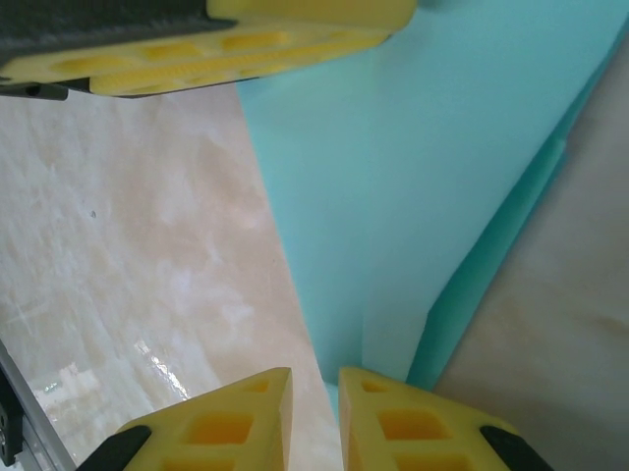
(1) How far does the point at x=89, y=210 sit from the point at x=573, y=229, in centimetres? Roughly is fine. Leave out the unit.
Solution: 18
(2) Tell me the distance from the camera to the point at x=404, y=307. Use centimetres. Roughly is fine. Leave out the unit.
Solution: 9
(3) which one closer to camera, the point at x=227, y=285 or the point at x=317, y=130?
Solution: point at x=317, y=130
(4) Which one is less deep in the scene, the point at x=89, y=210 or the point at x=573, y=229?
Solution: point at x=573, y=229
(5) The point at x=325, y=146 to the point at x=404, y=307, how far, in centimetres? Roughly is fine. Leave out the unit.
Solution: 4
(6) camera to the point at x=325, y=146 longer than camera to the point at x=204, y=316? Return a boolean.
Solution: false
